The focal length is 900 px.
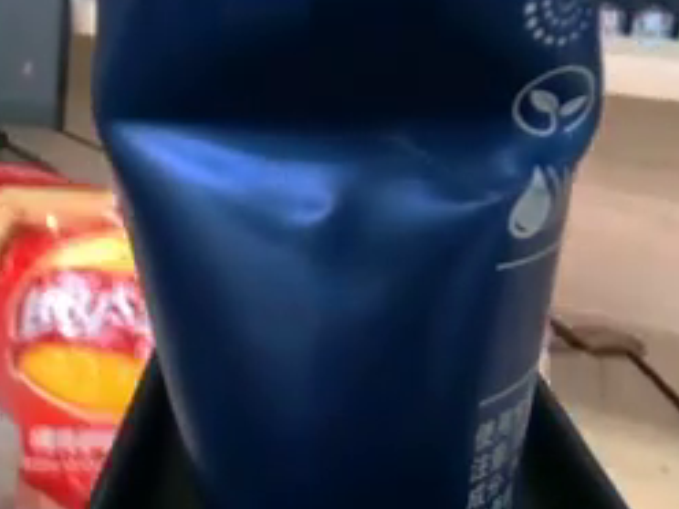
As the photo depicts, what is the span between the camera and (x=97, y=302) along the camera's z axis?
271 mm

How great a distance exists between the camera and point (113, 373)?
259 mm

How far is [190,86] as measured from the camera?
6.1 centimetres

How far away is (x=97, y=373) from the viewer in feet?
0.85

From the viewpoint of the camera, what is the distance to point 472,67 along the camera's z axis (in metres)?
0.06

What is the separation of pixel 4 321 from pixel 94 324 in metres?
0.03

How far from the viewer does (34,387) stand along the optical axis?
26.0cm

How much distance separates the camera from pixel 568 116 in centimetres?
6.3

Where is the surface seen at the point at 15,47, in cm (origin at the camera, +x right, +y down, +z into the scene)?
(-21.3, -13.5, 58.9)

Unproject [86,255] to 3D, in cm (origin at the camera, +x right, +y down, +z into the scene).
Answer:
(-8.0, 0.1, 28.2)

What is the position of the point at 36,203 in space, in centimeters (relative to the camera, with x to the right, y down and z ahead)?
(-10.3, -1.7, 30.3)

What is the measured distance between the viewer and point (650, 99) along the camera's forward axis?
1.811ft

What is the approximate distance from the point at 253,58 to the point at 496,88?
0.052 feet

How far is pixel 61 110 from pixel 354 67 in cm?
57.7

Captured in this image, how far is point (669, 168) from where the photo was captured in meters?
0.56
